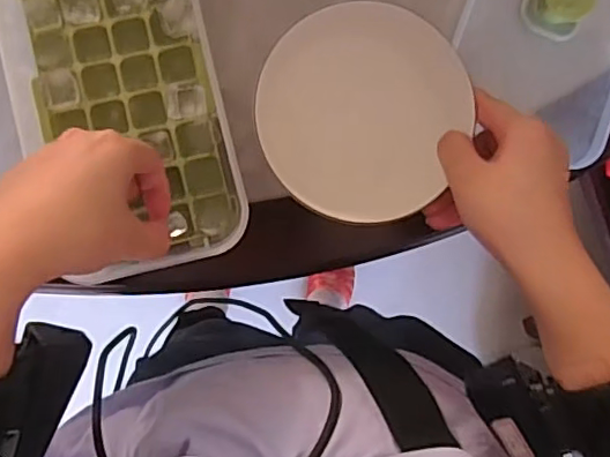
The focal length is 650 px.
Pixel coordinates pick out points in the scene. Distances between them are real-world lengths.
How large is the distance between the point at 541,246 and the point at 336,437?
14.4 centimetres

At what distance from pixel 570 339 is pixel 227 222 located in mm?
203

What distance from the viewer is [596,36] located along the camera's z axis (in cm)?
44.6

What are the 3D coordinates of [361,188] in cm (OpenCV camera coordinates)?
(3.3, -2.5, 38.1)

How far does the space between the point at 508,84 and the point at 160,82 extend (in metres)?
0.236

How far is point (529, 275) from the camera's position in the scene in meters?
0.324

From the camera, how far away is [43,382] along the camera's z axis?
0.330m

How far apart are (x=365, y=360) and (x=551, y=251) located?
14.2 cm

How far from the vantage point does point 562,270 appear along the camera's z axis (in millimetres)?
317

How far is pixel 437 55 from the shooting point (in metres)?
0.371

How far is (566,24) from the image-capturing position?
1.449 feet

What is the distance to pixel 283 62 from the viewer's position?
0.363 metres

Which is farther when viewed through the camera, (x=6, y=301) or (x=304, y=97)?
(x=304, y=97)

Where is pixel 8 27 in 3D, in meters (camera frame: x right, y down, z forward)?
(-0.176, -0.120, 0.370)

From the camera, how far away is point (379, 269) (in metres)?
1.198

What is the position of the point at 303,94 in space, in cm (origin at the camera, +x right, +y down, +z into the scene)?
(-0.1, -8.0, 37.0)

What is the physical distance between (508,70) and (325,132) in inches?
5.99

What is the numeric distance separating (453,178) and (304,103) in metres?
0.095

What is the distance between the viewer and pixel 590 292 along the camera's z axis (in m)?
0.313
